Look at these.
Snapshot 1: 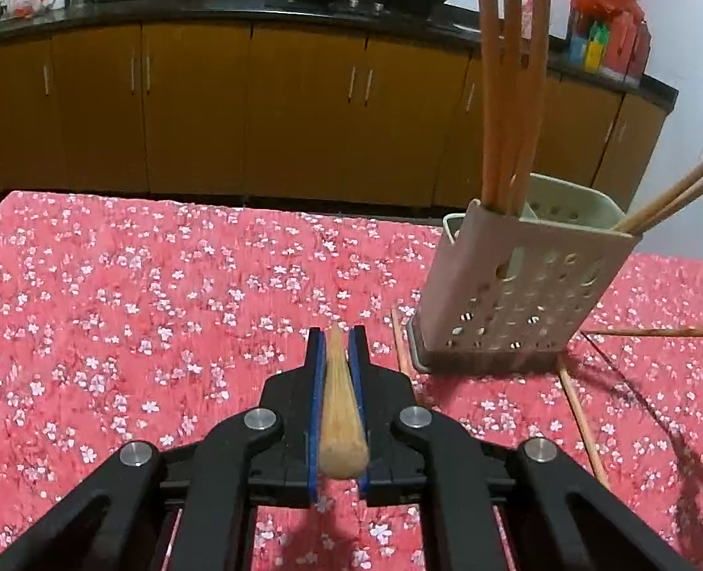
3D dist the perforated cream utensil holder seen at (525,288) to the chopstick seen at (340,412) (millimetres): 198
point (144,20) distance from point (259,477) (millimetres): 1400
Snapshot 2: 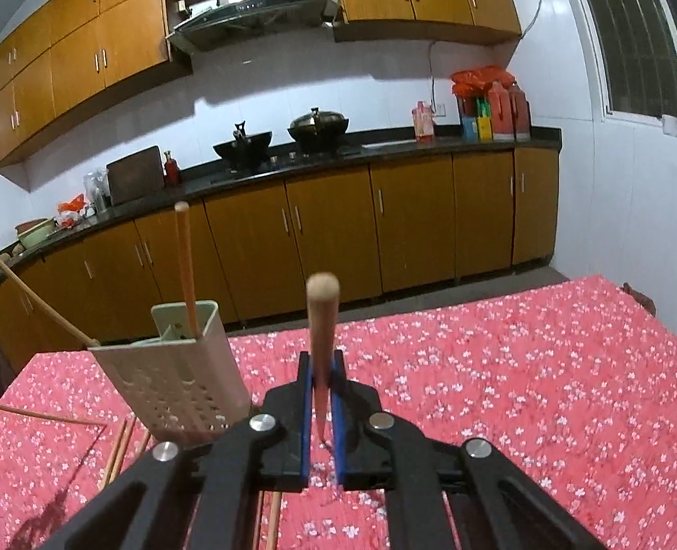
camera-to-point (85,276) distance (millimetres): 1319
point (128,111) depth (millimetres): 1493
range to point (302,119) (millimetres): 1440
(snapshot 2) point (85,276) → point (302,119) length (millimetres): 1444
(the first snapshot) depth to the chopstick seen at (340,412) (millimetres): 83
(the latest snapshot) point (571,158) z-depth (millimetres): 1311
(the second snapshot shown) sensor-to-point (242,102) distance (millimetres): 1612
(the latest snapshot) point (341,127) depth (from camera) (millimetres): 1458
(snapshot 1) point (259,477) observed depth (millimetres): 67
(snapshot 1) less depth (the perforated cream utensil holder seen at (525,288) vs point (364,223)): perforated cream utensil holder seen at (525,288)
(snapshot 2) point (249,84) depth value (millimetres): 1572
